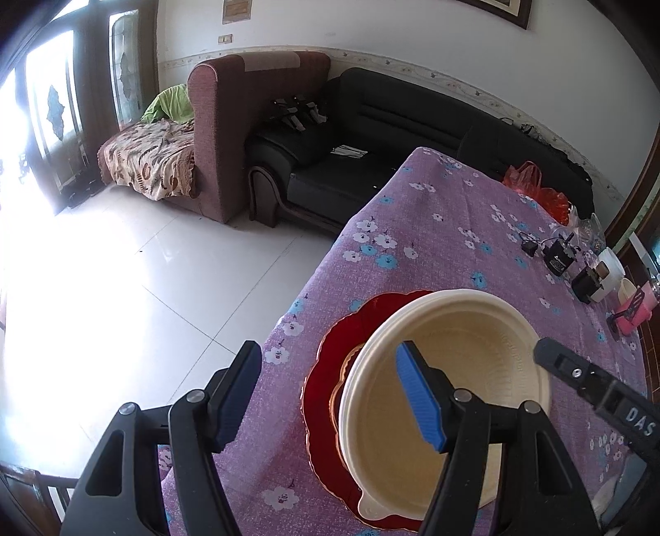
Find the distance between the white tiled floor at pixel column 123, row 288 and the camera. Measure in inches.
40.2 in

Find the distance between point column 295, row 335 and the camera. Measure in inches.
8.8 in

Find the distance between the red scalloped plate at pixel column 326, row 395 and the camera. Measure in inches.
6.4 in

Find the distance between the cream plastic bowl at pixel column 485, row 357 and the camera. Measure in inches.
5.8 in

